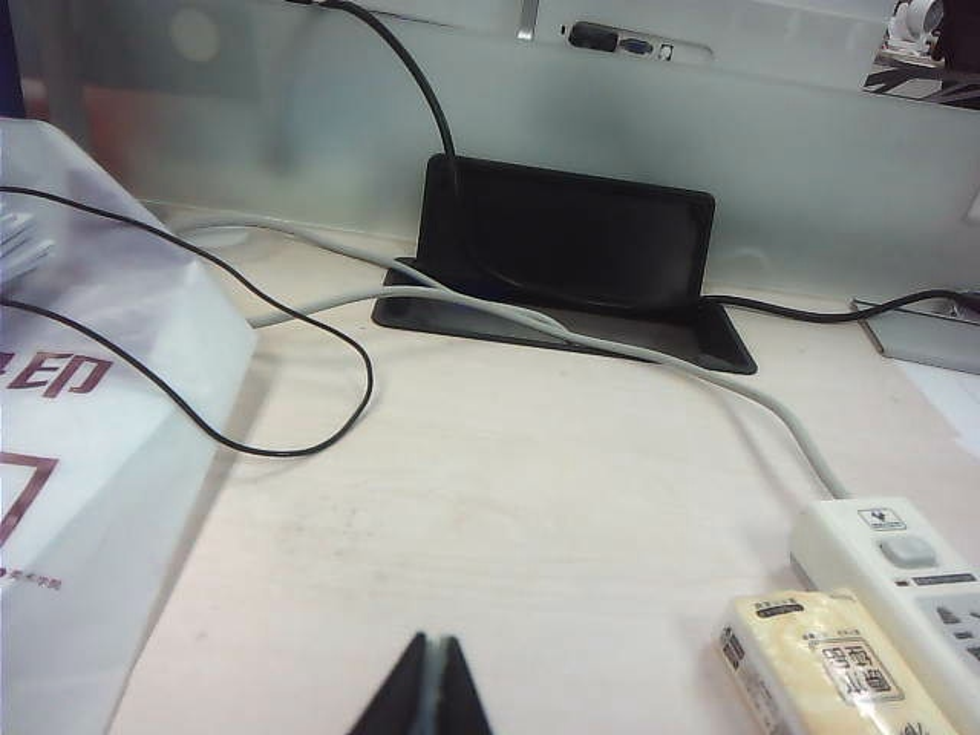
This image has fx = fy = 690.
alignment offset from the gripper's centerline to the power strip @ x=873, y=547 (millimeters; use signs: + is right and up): [160, -124]
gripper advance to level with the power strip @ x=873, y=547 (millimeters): 153
